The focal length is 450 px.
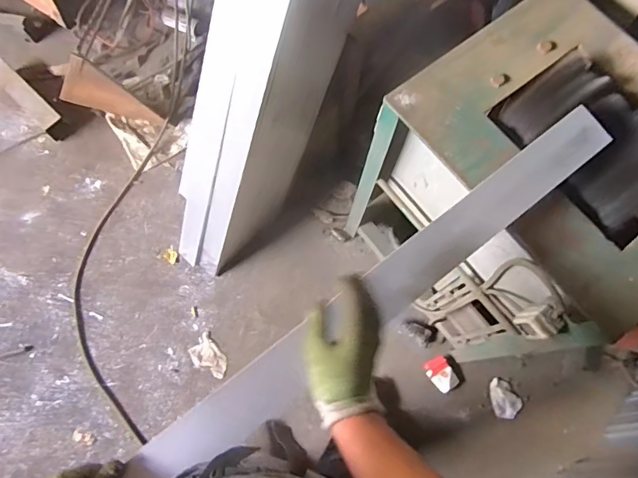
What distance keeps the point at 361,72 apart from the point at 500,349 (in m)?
0.848

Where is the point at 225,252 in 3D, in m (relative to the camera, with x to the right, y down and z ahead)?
(-0.311, 0.045, 1.487)

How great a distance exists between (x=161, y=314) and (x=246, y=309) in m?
0.295

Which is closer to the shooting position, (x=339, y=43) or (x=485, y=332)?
(x=339, y=43)

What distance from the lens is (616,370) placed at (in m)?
1.511

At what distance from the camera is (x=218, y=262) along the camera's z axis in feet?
4.934

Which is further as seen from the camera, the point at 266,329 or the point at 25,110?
the point at 25,110

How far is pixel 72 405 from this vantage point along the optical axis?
1471 mm

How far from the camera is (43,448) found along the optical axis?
4.683 ft

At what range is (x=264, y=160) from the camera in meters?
1.274

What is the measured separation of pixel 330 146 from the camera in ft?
4.873

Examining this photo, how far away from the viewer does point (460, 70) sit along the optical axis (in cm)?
93.8

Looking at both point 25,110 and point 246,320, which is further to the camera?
point 25,110

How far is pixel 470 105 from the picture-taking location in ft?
2.988

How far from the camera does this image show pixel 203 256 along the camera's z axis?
1546mm

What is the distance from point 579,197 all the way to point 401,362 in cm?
87.4

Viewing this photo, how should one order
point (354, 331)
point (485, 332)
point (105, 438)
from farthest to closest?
1. point (105, 438)
2. point (485, 332)
3. point (354, 331)

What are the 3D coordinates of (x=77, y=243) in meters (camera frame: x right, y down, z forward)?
(-0.867, 0.015, 1.595)

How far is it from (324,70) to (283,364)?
74.6 cm

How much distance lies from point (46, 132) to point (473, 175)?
1562 mm

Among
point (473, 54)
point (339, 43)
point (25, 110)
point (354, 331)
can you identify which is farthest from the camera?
point (25, 110)

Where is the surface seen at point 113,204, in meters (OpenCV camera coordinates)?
(-0.758, -0.126, 1.642)

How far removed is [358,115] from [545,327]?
2.818ft
